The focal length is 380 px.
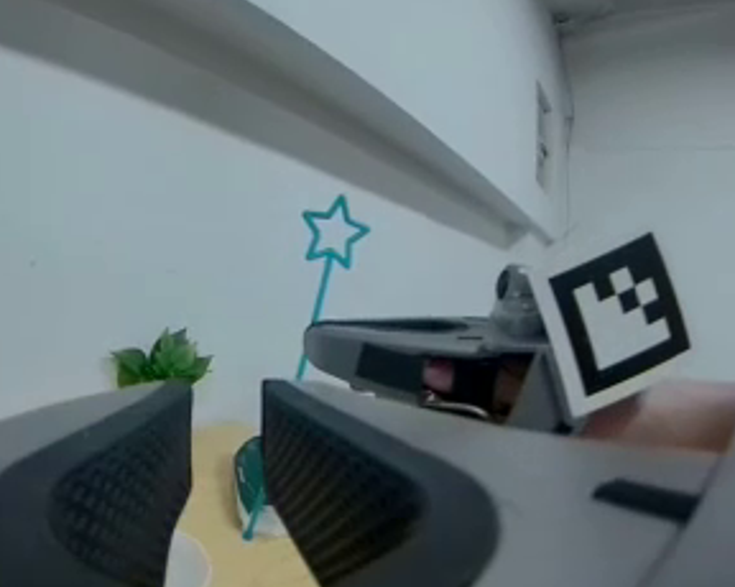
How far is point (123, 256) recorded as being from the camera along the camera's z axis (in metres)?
0.538

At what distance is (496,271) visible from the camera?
2.175 m

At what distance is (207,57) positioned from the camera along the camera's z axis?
1.886 ft

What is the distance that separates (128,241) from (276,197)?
34.4 cm

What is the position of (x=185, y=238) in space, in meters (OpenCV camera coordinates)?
(-0.319, -0.089, 0.628)

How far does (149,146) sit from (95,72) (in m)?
0.154

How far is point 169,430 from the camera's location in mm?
98

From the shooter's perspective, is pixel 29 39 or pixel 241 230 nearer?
pixel 29 39

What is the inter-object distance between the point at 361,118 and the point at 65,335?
83.7 centimetres

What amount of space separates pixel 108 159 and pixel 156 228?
0.484 feet

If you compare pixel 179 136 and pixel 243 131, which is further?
pixel 243 131

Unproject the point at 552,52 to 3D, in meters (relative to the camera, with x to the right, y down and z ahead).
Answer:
(1.467, -1.620, 2.521)

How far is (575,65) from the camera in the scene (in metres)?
2.755

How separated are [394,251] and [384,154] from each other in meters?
0.301

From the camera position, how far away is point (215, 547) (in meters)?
0.468

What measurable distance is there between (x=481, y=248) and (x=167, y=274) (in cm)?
158.9

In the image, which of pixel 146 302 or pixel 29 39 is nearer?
pixel 29 39

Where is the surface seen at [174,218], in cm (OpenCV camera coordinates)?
(-32.9, -12.2, 60.1)

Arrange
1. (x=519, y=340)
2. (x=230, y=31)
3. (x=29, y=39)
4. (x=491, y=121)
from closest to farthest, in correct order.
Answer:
(x=519, y=340), (x=29, y=39), (x=230, y=31), (x=491, y=121)

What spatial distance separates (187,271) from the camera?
647 mm

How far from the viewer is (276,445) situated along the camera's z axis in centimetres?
11.2

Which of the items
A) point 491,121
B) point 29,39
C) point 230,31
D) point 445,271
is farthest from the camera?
point 445,271

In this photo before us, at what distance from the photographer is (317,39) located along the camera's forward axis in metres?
0.587
